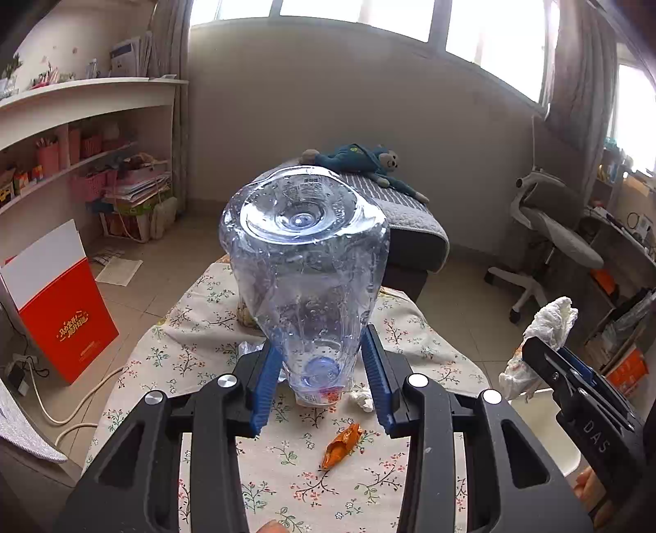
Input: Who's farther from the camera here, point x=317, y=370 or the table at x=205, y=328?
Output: The table at x=205, y=328 is more distant.
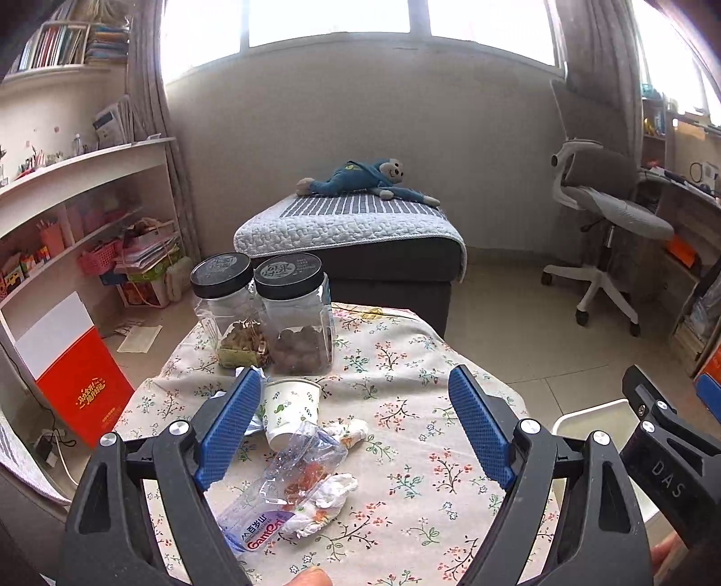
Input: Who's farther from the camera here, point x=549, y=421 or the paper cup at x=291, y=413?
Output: Point x=549, y=421 is more distant.
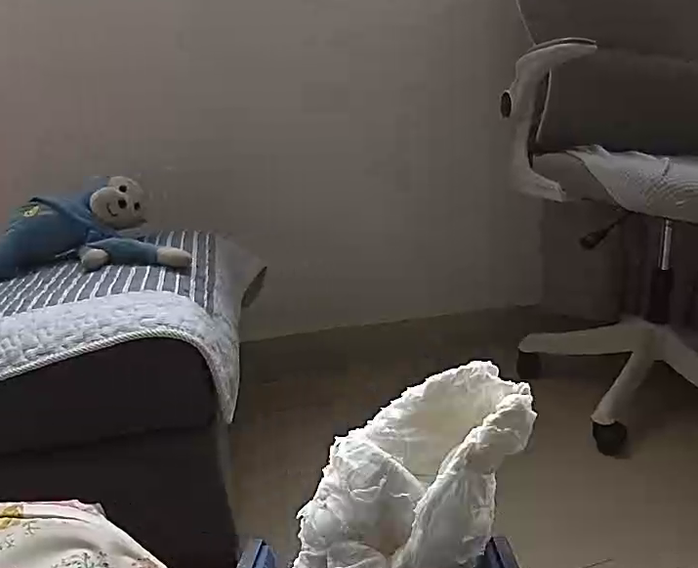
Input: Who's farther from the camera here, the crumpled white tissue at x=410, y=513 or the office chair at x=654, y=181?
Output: The office chair is more distant.
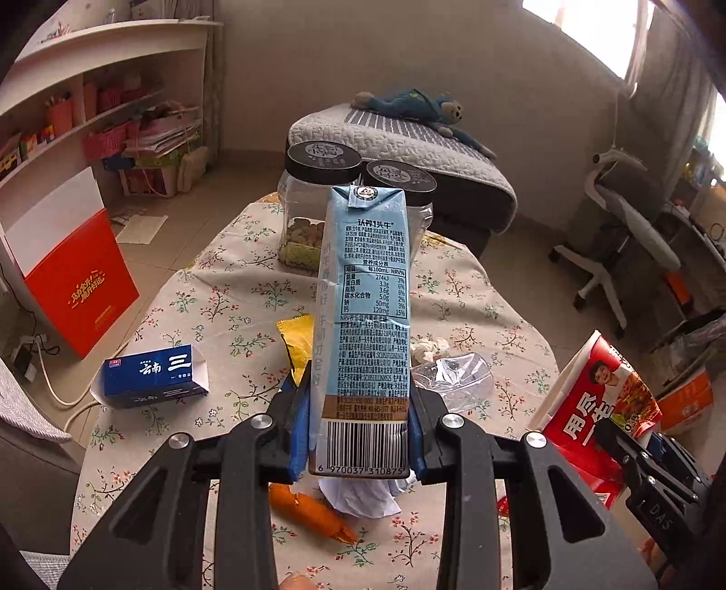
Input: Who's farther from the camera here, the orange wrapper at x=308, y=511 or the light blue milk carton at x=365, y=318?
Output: The orange wrapper is more distant.
